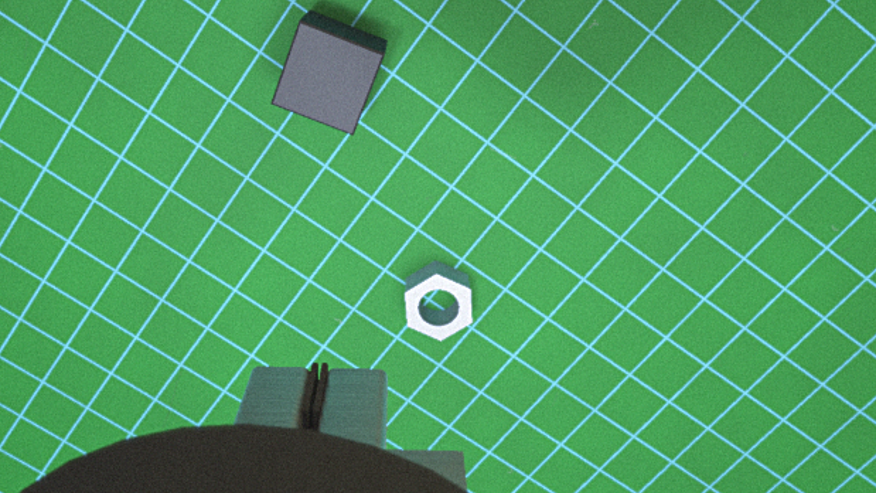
For alignment with the spot at pixel <554, 476>, how should the TCP move sideways and vertically in the tool frame, in cm? Number only. Count right and down as positive.
Answer: [10.1, 21.5]
The block: still ahead of the fingertips after they advance 8.6cm in the direction they face?
Answer: Yes.
From the jaws, how far left or right is the nut, in cm? Number only. Positive means right.
Answer: 3.5
Is the nut beyond where the jaws end up after a 10cm advance along their pointing direction?
Answer: Yes.
Teleop question: on the wrist feed, do I drive up or down to aim at the block?
Answer: up
Distance from the jaw tips to the spot at pixel <554, 476> along the approach axis, in cm? Number only.
Answer: 24.8
